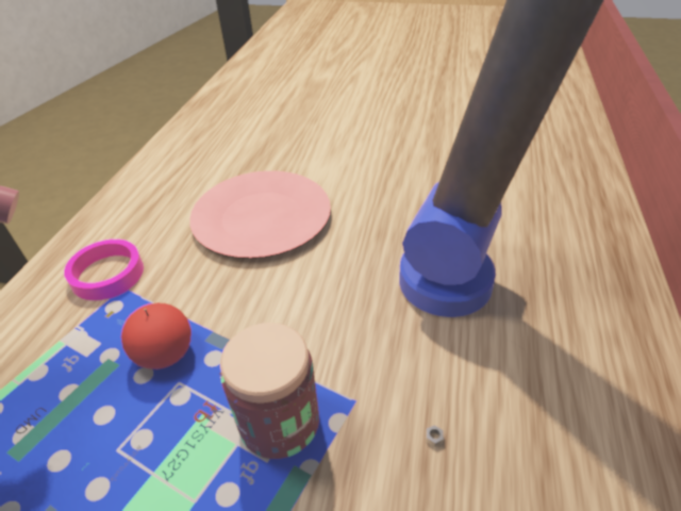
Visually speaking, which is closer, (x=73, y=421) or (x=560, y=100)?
(x=73, y=421)

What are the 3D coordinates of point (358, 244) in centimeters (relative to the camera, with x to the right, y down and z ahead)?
(2.5, -1.6, 69.3)

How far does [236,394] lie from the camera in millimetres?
403

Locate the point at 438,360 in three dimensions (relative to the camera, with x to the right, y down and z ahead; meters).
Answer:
(0.110, 0.117, 0.545)

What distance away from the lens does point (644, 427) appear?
480 millimetres

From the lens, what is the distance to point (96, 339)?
0.583 m

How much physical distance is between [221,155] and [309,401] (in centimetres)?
57.5

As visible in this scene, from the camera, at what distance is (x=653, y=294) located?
60.6cm

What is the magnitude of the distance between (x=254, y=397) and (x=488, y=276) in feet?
1.077

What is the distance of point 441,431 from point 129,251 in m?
0.471

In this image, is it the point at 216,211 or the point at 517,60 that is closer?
the point at 517,60

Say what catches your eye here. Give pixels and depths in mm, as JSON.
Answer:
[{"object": "plate", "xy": [260, 213], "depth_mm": 746}, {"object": "jar", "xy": [270, 389], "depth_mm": 395}]

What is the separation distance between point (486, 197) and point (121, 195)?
59.5cm

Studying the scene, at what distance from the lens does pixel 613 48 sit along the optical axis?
954mm

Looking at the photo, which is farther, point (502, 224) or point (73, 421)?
point (502, 224)

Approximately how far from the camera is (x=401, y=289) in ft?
2.021

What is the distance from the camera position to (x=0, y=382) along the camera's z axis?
0.542 meters

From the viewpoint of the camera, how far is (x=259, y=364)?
412 millimetres
